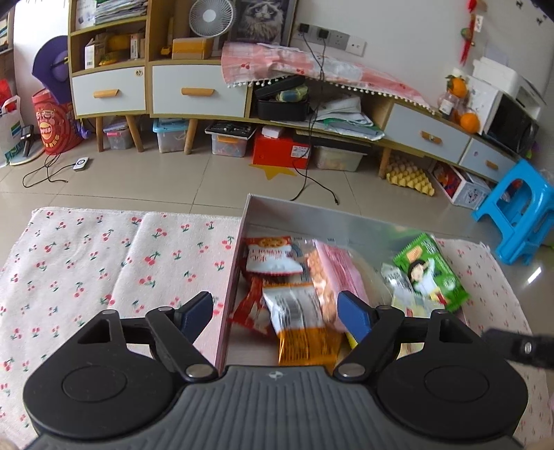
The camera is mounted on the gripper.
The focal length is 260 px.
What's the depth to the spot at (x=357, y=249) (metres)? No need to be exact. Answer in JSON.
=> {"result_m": 0.32}
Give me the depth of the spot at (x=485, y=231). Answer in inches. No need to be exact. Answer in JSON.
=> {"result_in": 42}
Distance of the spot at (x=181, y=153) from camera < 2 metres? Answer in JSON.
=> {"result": true}
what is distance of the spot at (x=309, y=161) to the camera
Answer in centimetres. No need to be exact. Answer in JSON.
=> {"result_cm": 110}
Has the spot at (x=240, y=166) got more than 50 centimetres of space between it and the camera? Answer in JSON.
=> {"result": true}
